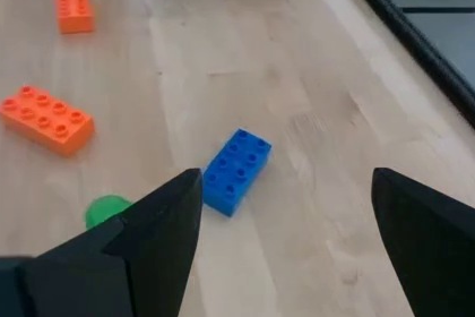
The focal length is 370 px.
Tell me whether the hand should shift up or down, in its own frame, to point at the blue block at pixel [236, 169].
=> Down
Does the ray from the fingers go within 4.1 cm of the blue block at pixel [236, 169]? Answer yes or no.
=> No
